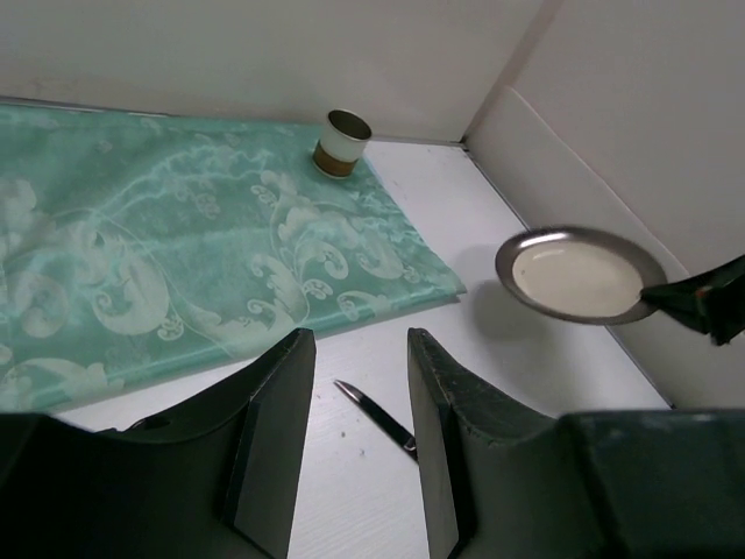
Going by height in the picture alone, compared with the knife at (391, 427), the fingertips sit higher.
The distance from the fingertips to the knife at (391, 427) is 0.372 metres.
